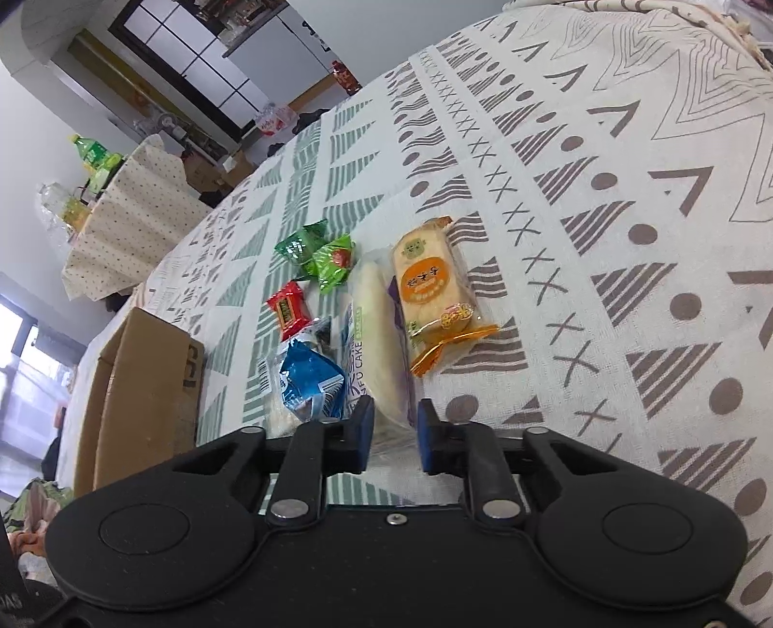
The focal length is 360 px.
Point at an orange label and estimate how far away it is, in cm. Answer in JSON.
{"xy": [423, 277], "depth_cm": 19.6}
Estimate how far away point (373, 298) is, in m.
0.202
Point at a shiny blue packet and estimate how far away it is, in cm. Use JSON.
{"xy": [309, 382], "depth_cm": 17.1}
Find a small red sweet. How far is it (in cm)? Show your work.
Position in the image: (289, 309)
Opposite edges: (275, 315), (306, 304)
Apparent size = √((306 - 275)² + (315 - 304)²) = 33 px
Real size ≈ 2.6 cm
Depth = focal length · real size / apparent size = 360 · 2.6 / 33 = 28.4 cm
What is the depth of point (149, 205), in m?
0.809
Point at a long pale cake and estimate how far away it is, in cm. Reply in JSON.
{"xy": [377, 338], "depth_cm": 18.0}
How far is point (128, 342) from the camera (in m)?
0.267
